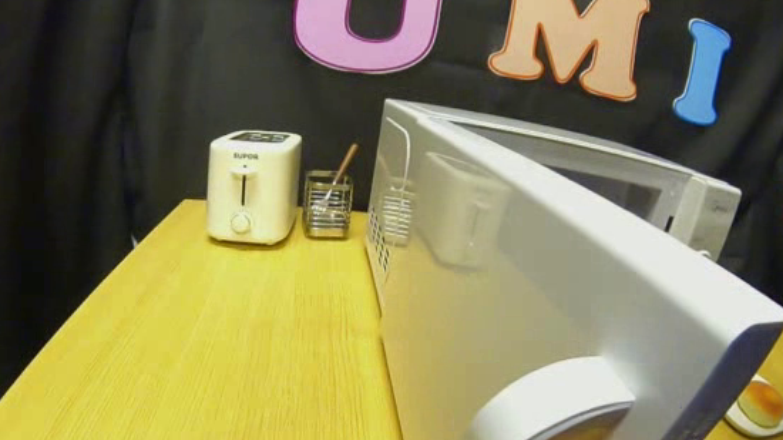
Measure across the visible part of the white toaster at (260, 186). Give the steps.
Actual size ≈ 12.4 cm
Edge pixels: (208, 184), (296, 189)
Size in the image = sqrt((296 - 208)^2 + (189 - 184)^2) = 88 px
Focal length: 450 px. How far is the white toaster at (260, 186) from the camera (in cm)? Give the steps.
Distance = focal length * actual size / size in the image = 450 * 12.4 / 88 = 63.4 cm
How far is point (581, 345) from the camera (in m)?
0.134
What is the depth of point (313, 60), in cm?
72.8
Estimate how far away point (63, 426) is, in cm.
27.5
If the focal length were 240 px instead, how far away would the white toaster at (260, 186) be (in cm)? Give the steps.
Distance = focal length * actual size / size in the image = 240 * 12.4 / 88 = 33.8 cm
